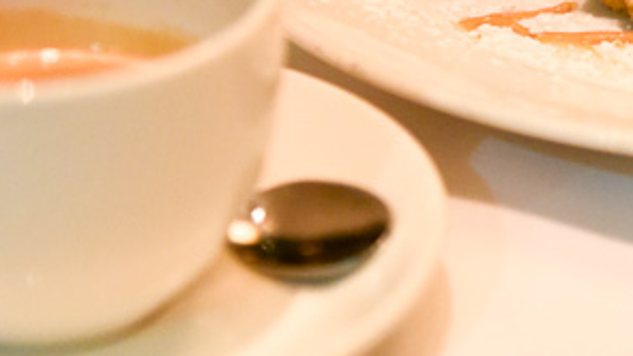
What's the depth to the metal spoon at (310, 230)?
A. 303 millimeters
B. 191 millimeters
A
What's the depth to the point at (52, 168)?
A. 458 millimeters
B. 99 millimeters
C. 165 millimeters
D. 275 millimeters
D
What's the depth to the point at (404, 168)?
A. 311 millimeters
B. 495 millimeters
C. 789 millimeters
A
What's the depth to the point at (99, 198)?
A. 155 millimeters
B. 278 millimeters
B
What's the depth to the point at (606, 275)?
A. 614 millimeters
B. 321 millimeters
B
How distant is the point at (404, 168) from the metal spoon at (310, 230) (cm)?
1.7 centimeters
